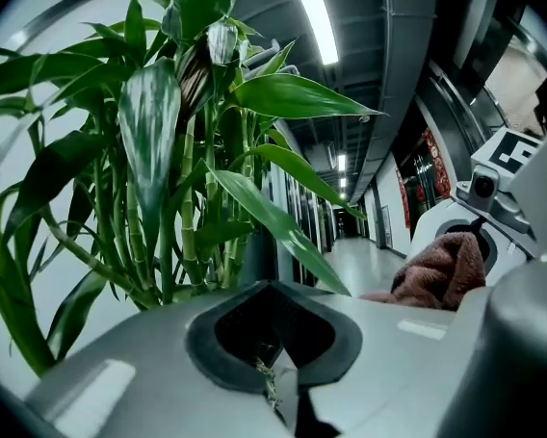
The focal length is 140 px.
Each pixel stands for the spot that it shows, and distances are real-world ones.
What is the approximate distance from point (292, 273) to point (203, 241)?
2002 mm

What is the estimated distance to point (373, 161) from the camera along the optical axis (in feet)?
11.649

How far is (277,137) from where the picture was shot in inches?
13.79

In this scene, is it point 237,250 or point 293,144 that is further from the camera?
point 293,144

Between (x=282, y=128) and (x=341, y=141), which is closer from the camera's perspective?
(x=282, y=128)

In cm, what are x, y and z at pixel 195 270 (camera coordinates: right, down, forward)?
(-8.7, 6.0, 15.0)

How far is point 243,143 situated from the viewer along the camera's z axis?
0.221 m

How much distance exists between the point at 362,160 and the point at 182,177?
4.913 m

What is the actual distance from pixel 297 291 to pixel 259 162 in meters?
0.336

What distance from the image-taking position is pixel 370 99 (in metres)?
1.772

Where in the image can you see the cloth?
(438,270)

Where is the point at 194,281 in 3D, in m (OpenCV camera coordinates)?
(-0.092, 0.074, 0.152)

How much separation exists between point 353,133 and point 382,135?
2.088 ft

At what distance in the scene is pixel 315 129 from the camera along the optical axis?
8.201 feet

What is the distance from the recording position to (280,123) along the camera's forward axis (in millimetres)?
2103

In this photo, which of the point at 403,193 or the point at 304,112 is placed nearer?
the point at 304,112

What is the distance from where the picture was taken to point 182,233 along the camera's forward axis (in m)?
0.142

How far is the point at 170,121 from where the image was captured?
7.4cm
